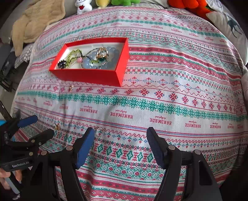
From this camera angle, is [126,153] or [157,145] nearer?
[157,145]

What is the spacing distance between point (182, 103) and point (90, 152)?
0.213 meters

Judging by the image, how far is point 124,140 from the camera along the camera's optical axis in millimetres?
167

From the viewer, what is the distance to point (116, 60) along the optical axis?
176 millimetres

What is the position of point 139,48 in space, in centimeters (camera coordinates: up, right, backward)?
(15.5, 4.8, -22.5)

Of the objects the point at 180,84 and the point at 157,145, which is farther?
the point at 180,84

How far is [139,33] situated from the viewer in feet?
0.794

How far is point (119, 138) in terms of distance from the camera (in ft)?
0.557

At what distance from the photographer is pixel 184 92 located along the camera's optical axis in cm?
17.3

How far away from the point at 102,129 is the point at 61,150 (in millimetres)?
121

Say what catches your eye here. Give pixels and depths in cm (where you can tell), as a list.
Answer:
- beige blanket (33,21)
- clear silver ring (100,129)
- red box (86,76): 18.8 cm
- gold ring (57,126)
- orange cushion (186,4)
- white deer pillow (232,26)

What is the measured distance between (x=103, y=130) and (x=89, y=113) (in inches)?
1.90

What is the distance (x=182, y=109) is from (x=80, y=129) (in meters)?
0.220

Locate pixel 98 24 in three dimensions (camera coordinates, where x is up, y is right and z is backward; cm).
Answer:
(33.2, -9.3, -28.3)

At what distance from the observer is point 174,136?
156 millimetres

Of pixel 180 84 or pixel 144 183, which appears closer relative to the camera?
pixel 144 183

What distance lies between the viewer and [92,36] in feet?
0.834

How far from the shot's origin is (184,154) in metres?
0.063
